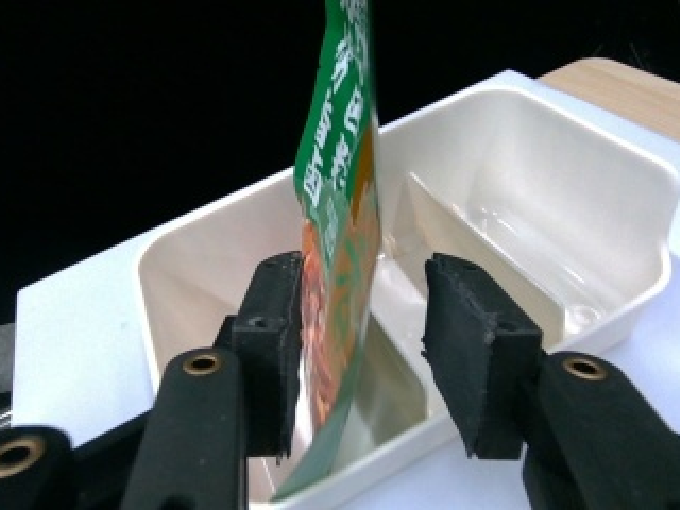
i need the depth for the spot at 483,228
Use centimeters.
I'd say 31.9cm.

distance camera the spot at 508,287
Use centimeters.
Maybe 23.9cm.

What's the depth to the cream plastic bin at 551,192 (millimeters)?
The camera is 275mm from the cream plastic bin at 551,192.

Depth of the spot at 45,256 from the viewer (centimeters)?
It's 96.6cm away.

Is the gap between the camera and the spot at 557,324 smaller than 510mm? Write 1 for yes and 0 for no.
1

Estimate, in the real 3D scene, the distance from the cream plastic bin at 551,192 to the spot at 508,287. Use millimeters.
It's about 75mm.

